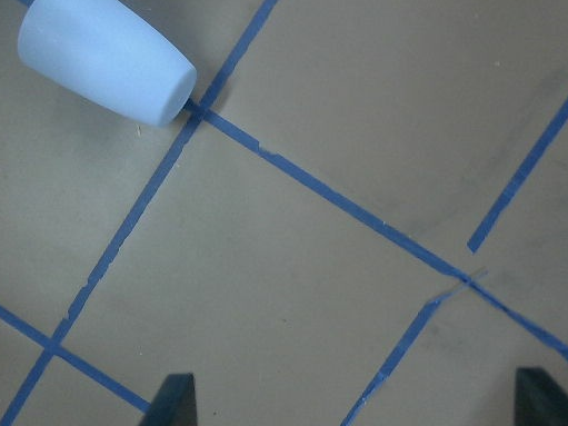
**How far does the spot at pixel (537,333) lie from the point of view of this shot?**
16.0 inches.

**What depth does the camera see the spot at pixel (525,255) at?**
15.9 inches.

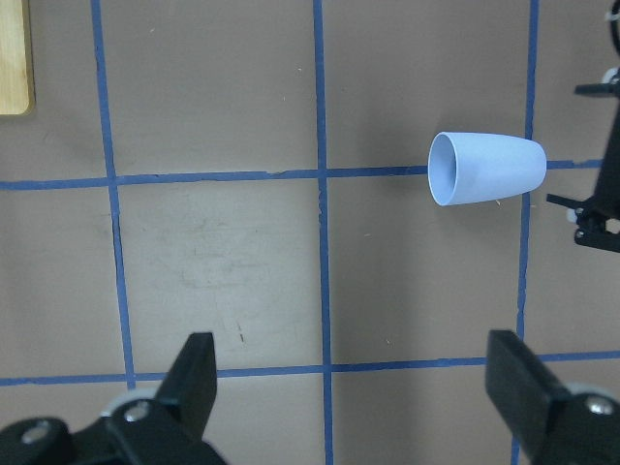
**How far does the spot at pixel (483,369) lie from the point of view of this shot?**
22.0 inches.

**What depth does the camera see the spot at pixel (78,223) at?**
20.3 inches.

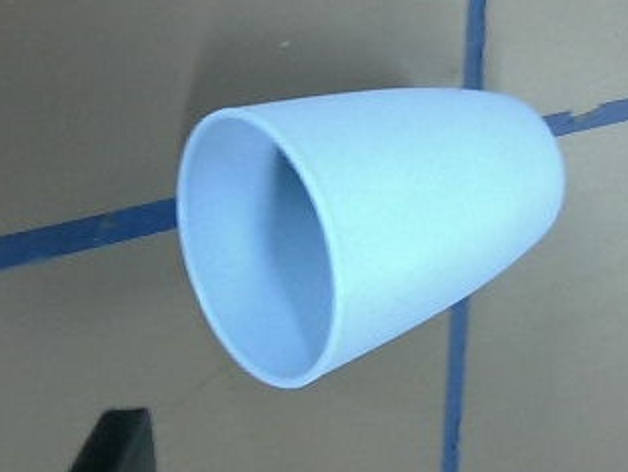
**How far does the spot at pixel (513,235) lie from the point of view of this shot?**
10.9 inches.

**What depth does the camera see the spot at pixel (45,261) at?**
10.6 inches.

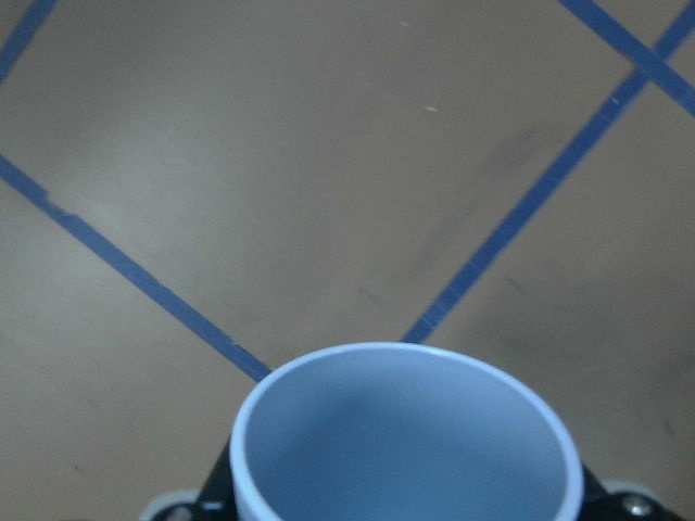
**How far does the spot at pixel (273,50) lie from the point of view of this shot?**
9.6 inches.

**What depth does the camera see the spot at pixel (54,246) at?**
10.2 inches.

